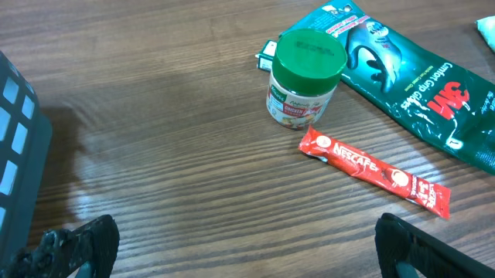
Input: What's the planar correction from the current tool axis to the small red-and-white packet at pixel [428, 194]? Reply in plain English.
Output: Aligning the claw with the small red-and-white packet at pixel [428, 194] in the gripper frame takes 6.9 in to the right and 3.3 in down.
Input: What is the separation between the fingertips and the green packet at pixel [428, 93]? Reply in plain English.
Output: Straight-line range from the fingertips to the green packet at pixel [428, 93]: 12.2 in.
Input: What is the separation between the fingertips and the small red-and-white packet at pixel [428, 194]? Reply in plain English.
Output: Straight-line range from the fingertips to the small red-and-white packet at pixel [428, 194]: 9.1 in.
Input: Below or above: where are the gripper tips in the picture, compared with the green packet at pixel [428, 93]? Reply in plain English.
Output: The gripper tips appear below the green packet at pixel [428, 93] in the picture.
